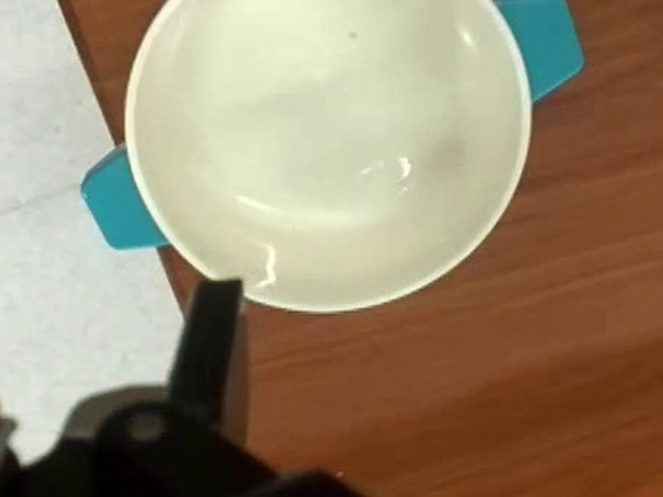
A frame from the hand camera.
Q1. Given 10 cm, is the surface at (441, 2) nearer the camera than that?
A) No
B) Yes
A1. A) No

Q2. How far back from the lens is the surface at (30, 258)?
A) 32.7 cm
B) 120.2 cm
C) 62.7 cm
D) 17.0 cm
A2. B) 120.2 cm

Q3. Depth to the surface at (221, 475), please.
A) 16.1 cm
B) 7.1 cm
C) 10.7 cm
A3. C) 10.7 cm

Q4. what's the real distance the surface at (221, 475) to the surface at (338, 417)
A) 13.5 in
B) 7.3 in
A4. A) 13.5 in

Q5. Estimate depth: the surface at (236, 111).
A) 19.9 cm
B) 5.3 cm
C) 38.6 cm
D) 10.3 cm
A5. C) 38.6 cm

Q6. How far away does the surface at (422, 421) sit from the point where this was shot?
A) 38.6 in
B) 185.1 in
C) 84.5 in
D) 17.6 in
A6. D) 17.6 in

